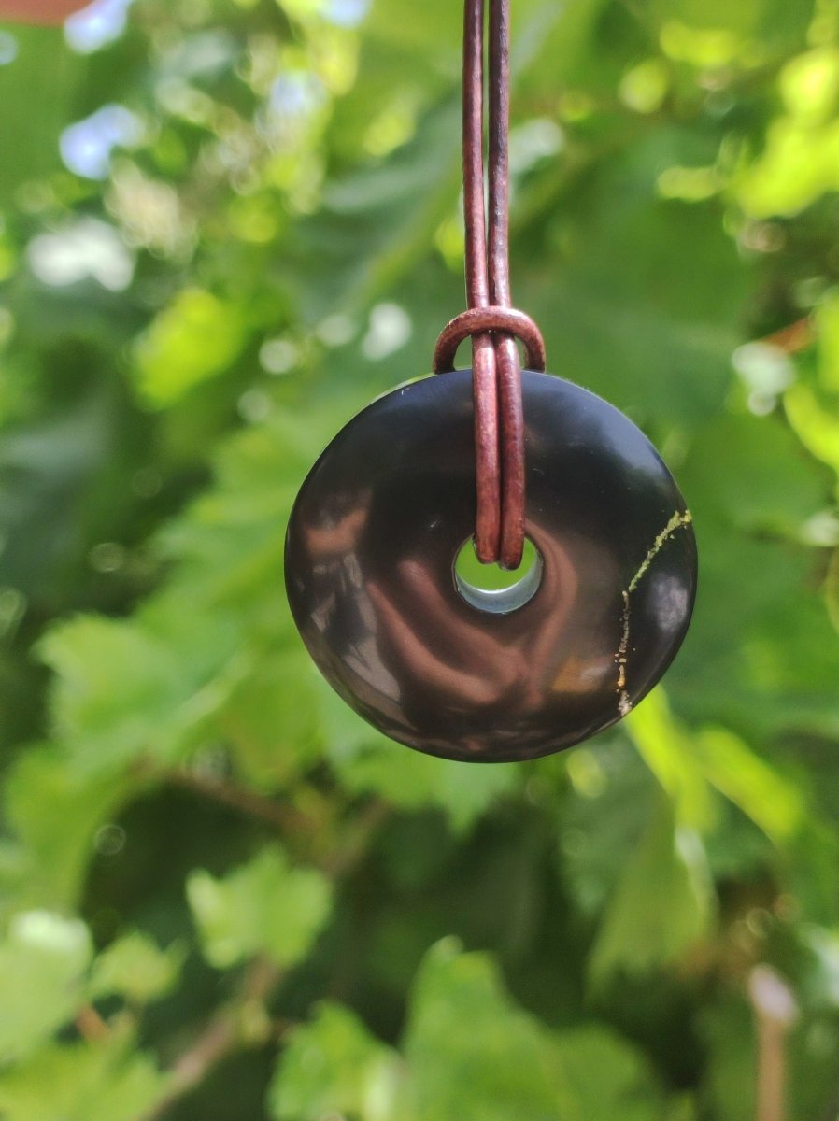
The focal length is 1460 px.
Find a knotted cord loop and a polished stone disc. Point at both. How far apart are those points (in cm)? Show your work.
Knotted cord loop: pixel (491, 326), depth: about 14.1 cm
Polished stone disc: pixel (462, 629), depth: about 14.0 cm
Offset across the image: about 2.9 cm
Depth offset = 14.1 - 14.0 = 0.1 cm
Straight-line distance = sqrt(offset across the image^2 + depth offset^2) = sqrt(2.9^2 + 0.1^2) = 2.9 cm
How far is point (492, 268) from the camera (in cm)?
14.7
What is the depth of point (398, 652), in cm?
14.0
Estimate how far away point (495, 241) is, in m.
0.147
